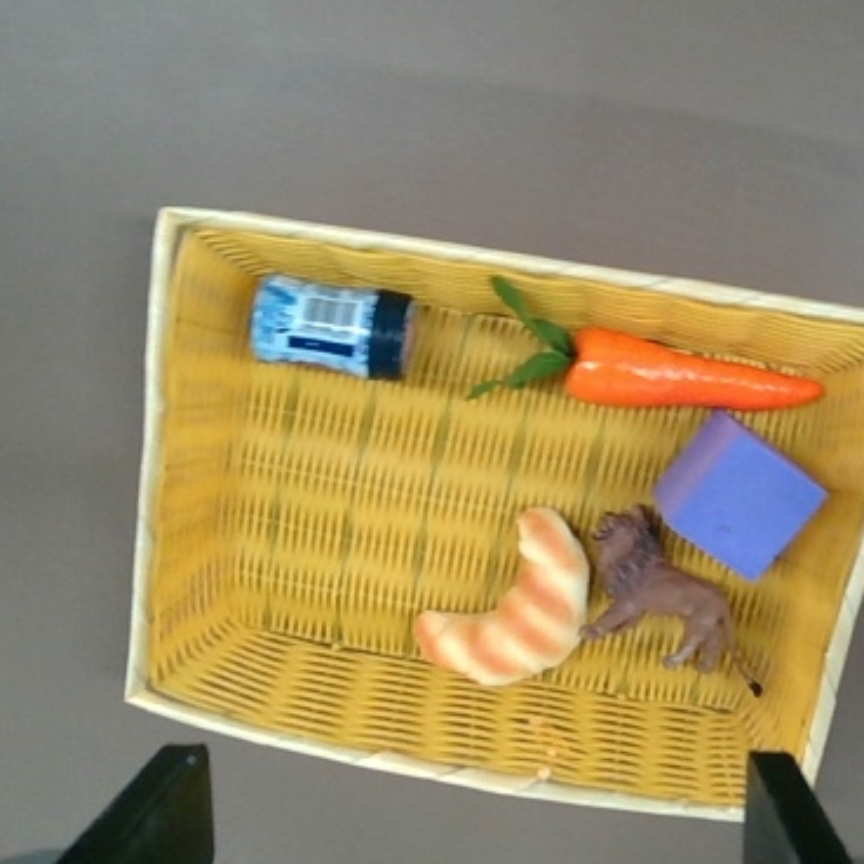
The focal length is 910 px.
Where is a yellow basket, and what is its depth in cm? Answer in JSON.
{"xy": [320, 505], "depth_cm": 54.0}
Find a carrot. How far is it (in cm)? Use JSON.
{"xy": [613, 367], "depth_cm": 47.9}
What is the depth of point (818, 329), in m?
0.454
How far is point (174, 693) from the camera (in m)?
0.516
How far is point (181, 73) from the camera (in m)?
0.491
